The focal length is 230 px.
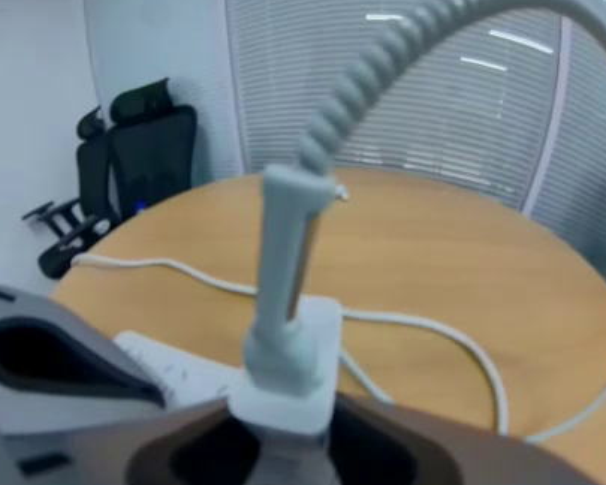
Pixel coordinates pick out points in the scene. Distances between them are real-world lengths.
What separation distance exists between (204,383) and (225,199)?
17.25 inches

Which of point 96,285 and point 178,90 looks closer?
point 96,285

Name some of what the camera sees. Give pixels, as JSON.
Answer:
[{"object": "charger", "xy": [292, 357]}]

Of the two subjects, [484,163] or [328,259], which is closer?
[328,259]

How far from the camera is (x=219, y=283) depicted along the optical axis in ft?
0.742

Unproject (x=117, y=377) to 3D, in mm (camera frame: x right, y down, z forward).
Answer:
(-99, 68, 83)

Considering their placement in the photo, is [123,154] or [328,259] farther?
[123,154]

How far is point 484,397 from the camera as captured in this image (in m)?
0.116

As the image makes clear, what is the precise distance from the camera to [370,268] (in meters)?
0.256

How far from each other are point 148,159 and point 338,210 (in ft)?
3.195

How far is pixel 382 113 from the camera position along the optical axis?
2.243 feet

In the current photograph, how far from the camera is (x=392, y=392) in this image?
127 millimetres

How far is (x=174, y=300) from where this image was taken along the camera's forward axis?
0.209 metres

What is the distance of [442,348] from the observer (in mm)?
158

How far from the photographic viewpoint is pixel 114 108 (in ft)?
2.698

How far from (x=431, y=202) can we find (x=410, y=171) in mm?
302

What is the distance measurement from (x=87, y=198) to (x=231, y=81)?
118.4cm

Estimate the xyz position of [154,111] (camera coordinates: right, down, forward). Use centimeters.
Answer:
(-64.6, -61.8, 86.2)
